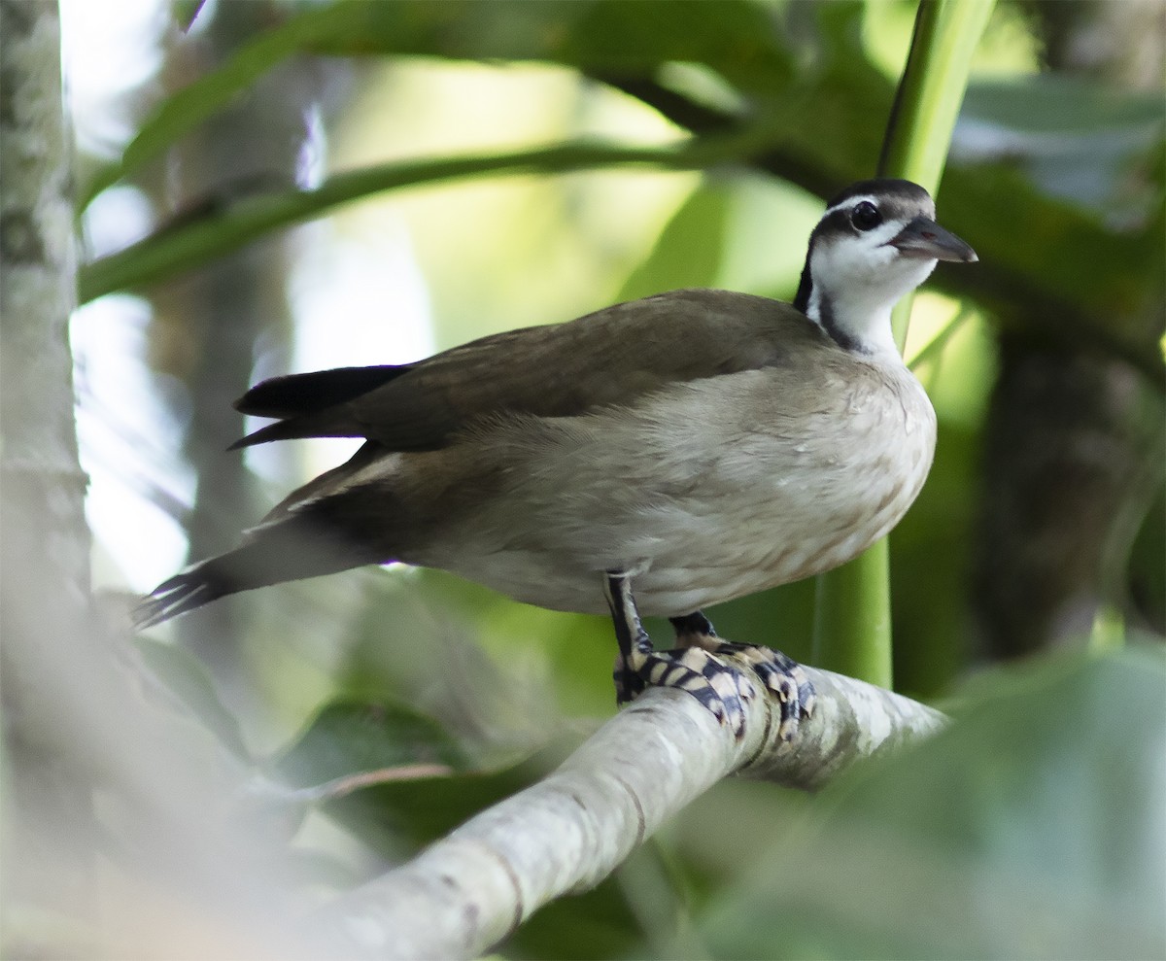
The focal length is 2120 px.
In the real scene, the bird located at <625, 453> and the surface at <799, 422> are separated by 2 in, point to point.
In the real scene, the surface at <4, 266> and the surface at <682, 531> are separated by 9 in, point to point.
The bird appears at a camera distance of 25 in.
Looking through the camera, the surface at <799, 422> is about 26 in away.
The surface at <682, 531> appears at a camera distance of 25 in.
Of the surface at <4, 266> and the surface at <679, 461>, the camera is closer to the surface at <4, 266>.
